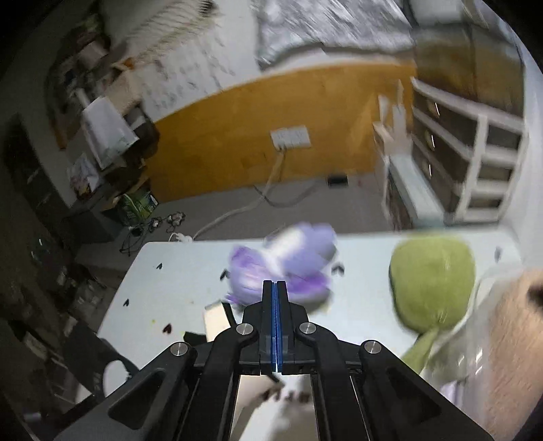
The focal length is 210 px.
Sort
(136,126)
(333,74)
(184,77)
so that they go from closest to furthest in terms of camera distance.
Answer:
(333,74) < (184,77) < (136,126)

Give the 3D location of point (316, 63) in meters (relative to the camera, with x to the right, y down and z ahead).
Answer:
(0.169, -0.673, 0.614)

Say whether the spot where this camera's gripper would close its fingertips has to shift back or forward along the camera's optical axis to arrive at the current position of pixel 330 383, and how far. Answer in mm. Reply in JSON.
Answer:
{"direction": "back", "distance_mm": 80}

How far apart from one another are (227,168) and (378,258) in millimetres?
916

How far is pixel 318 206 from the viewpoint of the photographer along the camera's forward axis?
0.856 meters

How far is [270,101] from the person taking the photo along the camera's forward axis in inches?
30.54

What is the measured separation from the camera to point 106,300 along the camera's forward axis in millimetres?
1626

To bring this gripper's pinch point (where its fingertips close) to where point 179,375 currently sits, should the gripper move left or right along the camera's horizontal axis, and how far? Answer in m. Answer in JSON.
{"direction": "left", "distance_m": 0.030}

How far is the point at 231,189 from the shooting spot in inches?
46.12

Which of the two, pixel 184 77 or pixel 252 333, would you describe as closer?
pixel 252 333

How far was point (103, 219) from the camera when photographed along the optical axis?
113.6 centimetres

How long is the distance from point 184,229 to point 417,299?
3.432ft

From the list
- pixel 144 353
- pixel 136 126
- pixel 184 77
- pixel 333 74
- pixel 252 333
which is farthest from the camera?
pixel 136 126

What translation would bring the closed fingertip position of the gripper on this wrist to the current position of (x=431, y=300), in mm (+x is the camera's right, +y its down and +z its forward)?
(226, 59, 98)

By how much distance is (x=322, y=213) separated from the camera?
82.1 cm

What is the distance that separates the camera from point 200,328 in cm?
40.0

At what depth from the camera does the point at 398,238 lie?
16.33 inches

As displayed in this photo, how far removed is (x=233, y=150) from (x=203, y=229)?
1.393ft

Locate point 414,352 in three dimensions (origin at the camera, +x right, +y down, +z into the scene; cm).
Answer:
(20.7, 17.5, 21.8)

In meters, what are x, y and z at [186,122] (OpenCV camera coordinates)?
(-0.448, -0.577, 0.906)

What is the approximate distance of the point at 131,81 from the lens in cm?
68.6

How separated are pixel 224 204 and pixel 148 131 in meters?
0.624

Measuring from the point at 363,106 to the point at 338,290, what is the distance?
2.468 feet

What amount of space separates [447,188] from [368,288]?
1.040 feet

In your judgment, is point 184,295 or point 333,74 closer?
point 184,295

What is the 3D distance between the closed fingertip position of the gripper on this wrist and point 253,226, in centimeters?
76.7

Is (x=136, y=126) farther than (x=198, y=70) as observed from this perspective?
Yes
